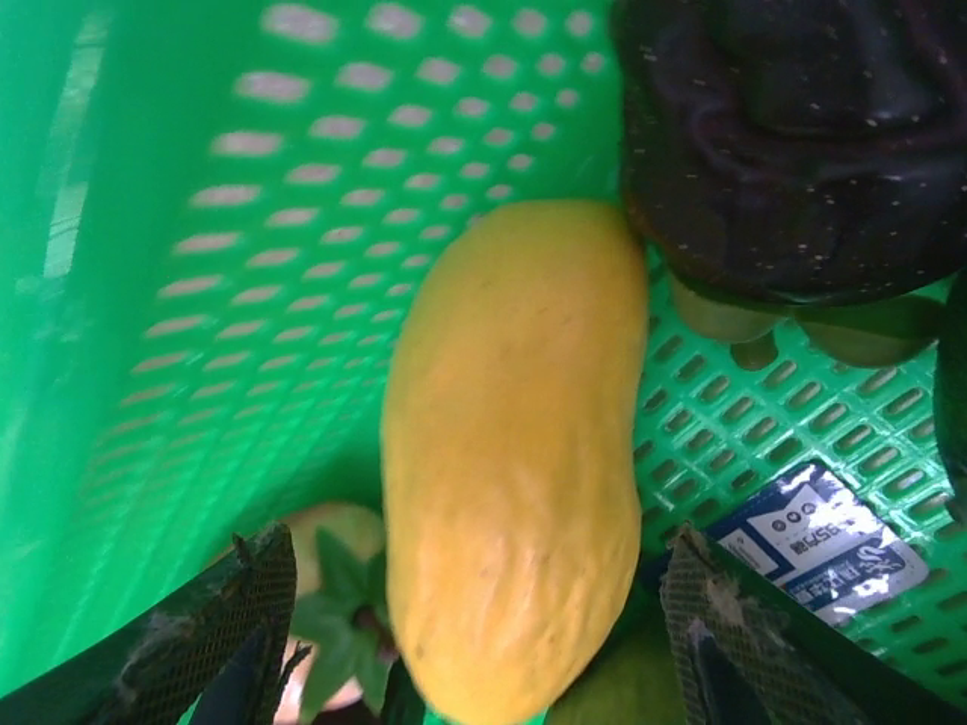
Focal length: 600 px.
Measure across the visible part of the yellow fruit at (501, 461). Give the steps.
True size ≈ 4.8 cm
Edges: (384, 458), (632, 466)
Size in the image = √((632 - 384)² + (466 - 458)²) = 248 px
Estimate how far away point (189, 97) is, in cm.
6.0
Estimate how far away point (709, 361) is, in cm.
13.0
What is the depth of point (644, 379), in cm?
13.8
